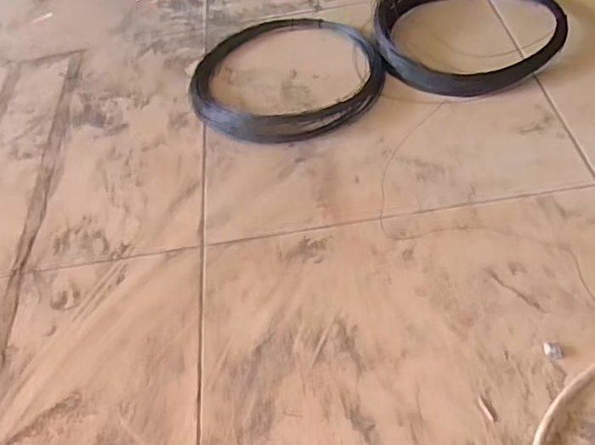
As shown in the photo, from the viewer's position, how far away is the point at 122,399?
0.577m

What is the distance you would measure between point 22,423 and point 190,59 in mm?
584

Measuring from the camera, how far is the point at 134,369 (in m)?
0.593

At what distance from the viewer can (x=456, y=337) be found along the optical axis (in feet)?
1.854

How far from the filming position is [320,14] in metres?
0.895

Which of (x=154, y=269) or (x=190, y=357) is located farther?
(x=154, y=269)

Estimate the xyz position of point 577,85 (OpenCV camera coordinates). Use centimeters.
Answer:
(37.4, -18.3, 73.4)

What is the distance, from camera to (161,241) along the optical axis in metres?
0.696

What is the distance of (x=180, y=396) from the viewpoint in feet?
1.875

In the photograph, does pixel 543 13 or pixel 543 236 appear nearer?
pixel 543 236

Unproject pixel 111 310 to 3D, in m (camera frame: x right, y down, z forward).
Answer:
(-0.217, 0.103, 0.642)

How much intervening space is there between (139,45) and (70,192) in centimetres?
32.0

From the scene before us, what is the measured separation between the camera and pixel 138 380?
586 millimetres

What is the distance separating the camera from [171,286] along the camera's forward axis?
2.136 ft

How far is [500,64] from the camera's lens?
2.574 feet

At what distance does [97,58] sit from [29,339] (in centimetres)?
51.0

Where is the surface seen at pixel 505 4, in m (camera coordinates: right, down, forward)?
(0.310, -0.325, 0.820)

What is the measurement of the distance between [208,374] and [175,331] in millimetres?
66

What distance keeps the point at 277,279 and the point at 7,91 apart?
1.993ft

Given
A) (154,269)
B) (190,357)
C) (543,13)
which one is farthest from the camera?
(543,13)

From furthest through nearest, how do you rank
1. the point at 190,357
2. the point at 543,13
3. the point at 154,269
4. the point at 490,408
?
the point at 543,13
the point at 154,269
the point at 190,357
the point at 490,408

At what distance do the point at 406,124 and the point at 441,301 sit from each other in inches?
10.56

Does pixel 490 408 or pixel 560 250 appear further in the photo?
pixel 560 250
